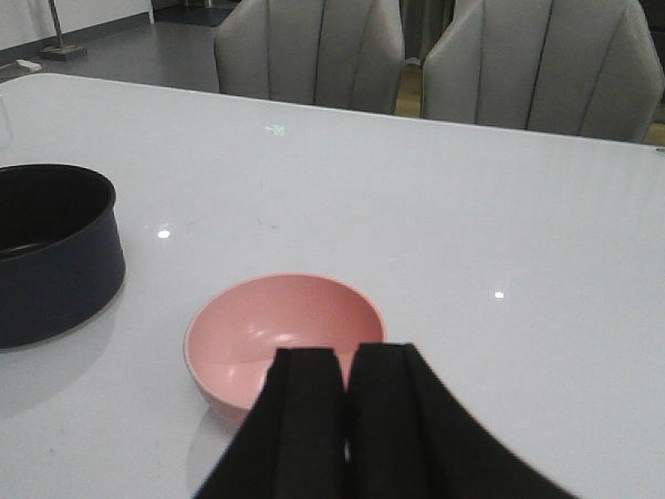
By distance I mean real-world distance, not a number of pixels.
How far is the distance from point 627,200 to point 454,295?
30.2 centimetres

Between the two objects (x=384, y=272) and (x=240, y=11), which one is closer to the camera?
(x=384, y=272)

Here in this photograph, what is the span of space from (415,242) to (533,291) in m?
0.126

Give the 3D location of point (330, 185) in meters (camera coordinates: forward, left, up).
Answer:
(0.675, 0.003, 0.080)

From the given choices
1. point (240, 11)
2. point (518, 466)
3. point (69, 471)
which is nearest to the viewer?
point (518, 466)

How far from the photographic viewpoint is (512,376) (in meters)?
0.412

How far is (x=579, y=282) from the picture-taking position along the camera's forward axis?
0.512m

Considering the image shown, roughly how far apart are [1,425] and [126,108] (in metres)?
0.637

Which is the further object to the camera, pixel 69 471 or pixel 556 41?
pixel 556 41

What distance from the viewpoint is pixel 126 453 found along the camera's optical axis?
35.1cm

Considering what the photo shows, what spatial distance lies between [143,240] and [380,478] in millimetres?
521

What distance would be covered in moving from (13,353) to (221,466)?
16.37 inches

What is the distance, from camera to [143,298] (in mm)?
480

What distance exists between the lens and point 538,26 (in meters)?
1.118

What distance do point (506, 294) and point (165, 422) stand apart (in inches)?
12.03

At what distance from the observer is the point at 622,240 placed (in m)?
0.575

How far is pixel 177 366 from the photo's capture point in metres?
0.414

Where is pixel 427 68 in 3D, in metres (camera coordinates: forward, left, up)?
(1.120, -0.196, 0.374)

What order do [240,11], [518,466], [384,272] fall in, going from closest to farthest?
1. [518,466]
2. [384,272]
3. [240,11]

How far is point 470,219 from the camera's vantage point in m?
0.606

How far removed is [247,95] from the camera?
4.327 feet

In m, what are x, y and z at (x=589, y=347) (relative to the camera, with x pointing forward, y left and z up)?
(0.439, -0.204, -0.078)

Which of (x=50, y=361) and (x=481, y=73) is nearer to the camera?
(x=50, y=361)
